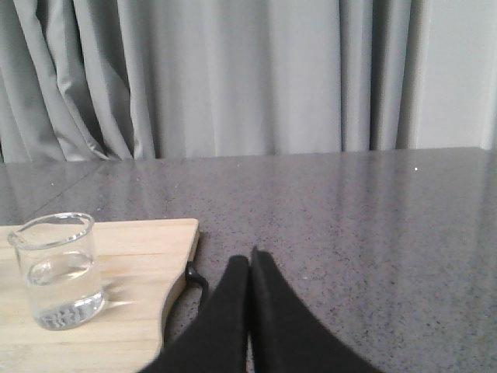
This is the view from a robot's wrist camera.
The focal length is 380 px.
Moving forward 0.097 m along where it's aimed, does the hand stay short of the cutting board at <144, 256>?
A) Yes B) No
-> A)
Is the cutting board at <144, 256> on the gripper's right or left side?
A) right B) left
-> B)
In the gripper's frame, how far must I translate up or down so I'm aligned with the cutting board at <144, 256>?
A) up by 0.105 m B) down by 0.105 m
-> B)
